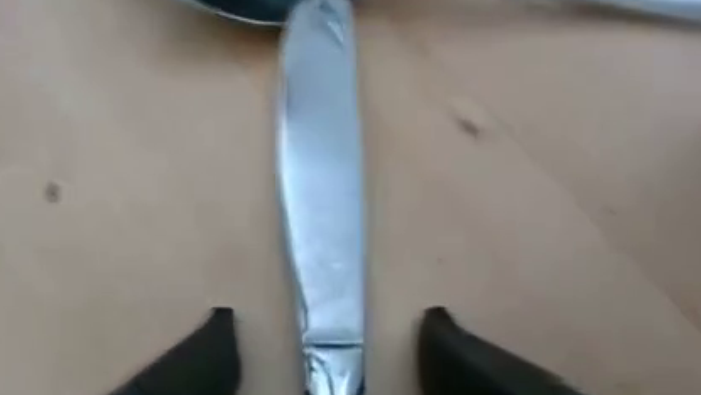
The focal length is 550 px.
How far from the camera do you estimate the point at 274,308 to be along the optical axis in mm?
110

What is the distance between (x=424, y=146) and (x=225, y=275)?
0.178 feet

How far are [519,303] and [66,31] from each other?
13.1cm

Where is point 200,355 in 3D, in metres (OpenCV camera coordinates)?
(-0.023, 0.024, 0.078)

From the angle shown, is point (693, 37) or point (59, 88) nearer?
point (59, 88)

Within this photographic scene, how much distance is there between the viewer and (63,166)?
4.74 inches

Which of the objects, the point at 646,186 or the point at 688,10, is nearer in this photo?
the point at 646,186

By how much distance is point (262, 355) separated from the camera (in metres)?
0.105

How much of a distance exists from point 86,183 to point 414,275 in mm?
76

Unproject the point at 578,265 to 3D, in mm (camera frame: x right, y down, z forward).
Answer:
(47, 14, 119)

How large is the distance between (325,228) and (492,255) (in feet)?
0.118

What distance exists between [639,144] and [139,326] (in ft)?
0.392

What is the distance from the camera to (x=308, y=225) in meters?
0.109

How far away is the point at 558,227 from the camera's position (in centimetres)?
12.3

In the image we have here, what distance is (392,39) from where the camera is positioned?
0.148 metres

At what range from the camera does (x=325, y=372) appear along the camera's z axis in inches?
3.80

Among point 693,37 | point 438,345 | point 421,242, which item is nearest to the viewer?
point 438,345

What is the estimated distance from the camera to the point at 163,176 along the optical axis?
0.402 feet

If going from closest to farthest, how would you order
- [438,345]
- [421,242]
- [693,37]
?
1. [438,345]
2. [421,242]
3. [693,37]

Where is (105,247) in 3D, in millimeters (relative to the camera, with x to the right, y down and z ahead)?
(-53, 11, 112)

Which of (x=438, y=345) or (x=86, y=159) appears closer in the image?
(x=438, y=345)

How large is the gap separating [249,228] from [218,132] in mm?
27

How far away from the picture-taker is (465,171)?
0.419 ft
